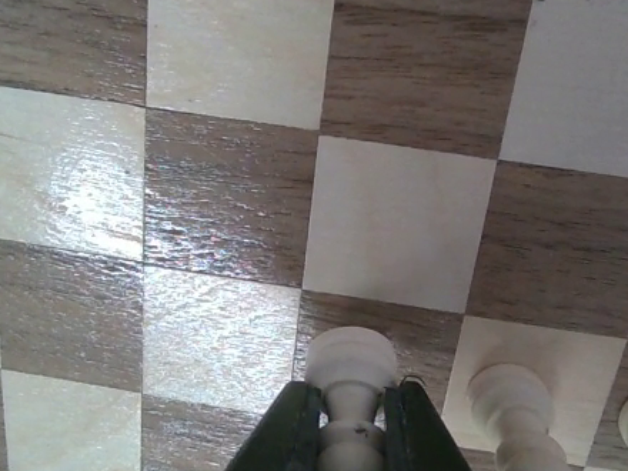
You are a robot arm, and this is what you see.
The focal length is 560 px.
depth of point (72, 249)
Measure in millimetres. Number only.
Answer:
110
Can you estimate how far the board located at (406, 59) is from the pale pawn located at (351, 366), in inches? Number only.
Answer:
2.0
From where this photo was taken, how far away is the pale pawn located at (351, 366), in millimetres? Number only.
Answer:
94
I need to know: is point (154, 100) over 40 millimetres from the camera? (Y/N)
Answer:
Y
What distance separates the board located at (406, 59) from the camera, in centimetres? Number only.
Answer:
8.9
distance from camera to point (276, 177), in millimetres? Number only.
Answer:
99
